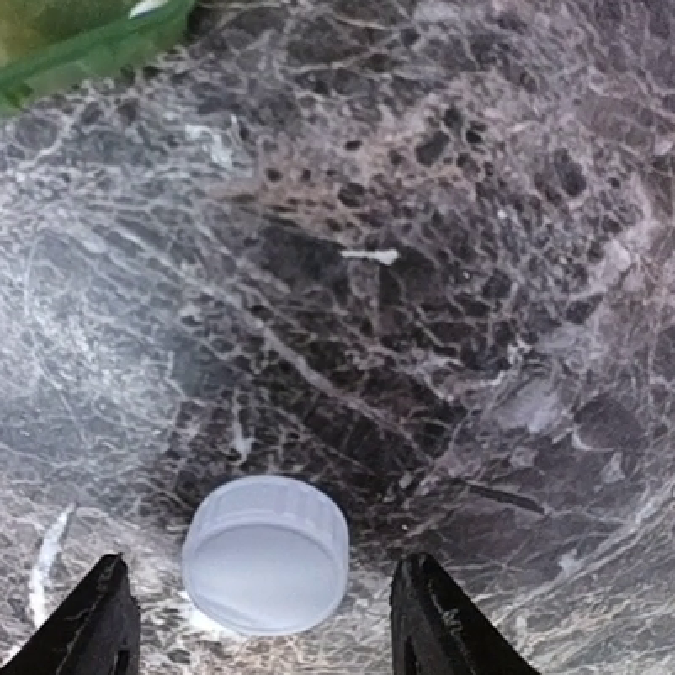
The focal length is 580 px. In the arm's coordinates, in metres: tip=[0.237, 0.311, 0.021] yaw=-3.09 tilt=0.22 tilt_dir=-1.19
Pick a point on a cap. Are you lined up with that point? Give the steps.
Cap: pixel (266, 551)
Where the gripper would land: (265, 584)
Offset right in the picture ≈ 0.001 m
Offset up in the picture ≈ 0.011 m
Picture right, in the arm's axes = (cos(yaw), sin(yaw)) = (cos(-3.09), sin(-3.09)) = (-0.999, -0.052)
Picture up, in the arm's axes = (-sin(yaw), cos(yaw)) = (0.052, -0.999)
Move = offset right × picture right + offset up × picture up = 0.001 × (-0.999, -0.052) + 0.011 × (0.052, -0.999) = (0.000, -0.011) m
Goal = tip + move = (0.237, 0.311) + (0.000, -0.011) = (0.237, 0.300) m
Length of the move = √(0.000² + (-0.011)²) = 0.011 m
Lined up (within 0.02 m)? 0.011 < 0.02, so yes
